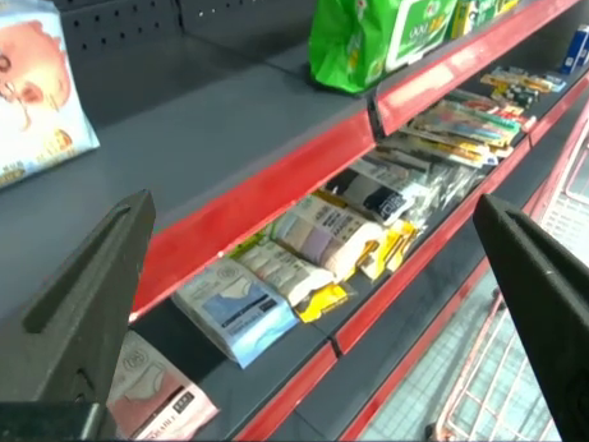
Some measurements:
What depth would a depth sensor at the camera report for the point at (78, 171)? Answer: 31.1 centimetres
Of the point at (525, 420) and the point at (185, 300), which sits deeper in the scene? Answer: The point at (525, 420)
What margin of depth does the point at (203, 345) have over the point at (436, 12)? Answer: 24.2 centimetres
